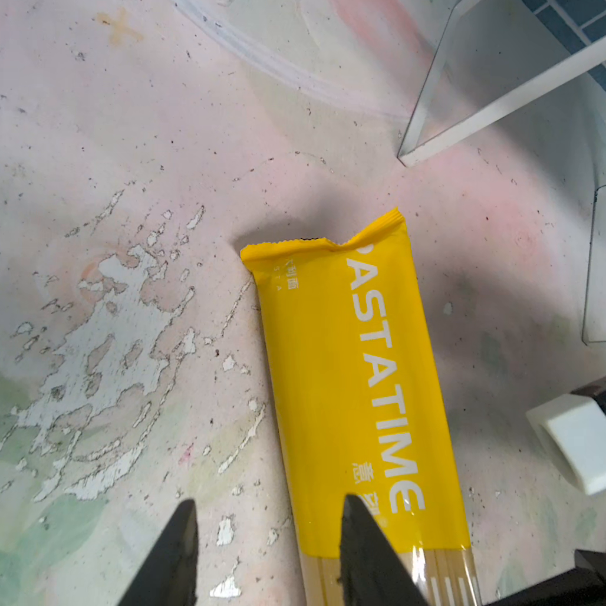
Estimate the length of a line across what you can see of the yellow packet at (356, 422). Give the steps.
Physical span ≈ 8.3 cm
Opposite edges: (280, 437), (443, 406)
Span in the image = √((443 − 280)² + (437 − 406)²) = 166 px
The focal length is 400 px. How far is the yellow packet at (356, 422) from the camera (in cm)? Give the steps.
Depth = focal length × physical span ÷ span in the image = 400 × 8.3 ÷ 166 = 20.0 cm
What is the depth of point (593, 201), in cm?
48.6
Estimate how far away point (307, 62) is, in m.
0.288
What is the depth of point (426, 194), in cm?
32.9
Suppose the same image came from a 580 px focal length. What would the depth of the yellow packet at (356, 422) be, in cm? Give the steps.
Depth = focal length × physical span ÷ span in the image = 580 × 8.3 ÷ 166 = 29.0 cm
